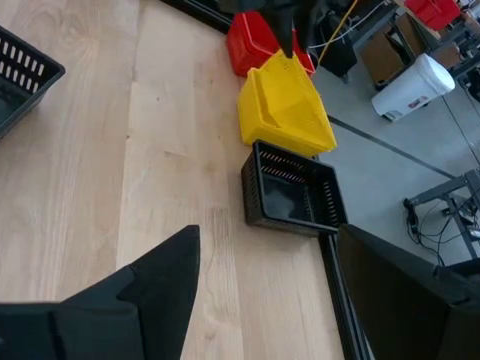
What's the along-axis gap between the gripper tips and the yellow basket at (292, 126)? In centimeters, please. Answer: About 39.9 cm.
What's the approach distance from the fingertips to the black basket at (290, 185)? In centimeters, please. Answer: About 37.6 cm.
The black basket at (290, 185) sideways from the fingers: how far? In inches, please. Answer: 2.8 in to the right.
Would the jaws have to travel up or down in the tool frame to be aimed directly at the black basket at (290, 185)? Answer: Down.
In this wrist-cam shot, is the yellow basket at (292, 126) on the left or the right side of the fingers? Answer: Right.
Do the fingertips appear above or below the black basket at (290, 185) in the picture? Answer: Below.
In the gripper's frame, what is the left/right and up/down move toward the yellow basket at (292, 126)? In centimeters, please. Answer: 7.2 cm to the right; 4.0 cm down.
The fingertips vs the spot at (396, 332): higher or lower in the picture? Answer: Higher.
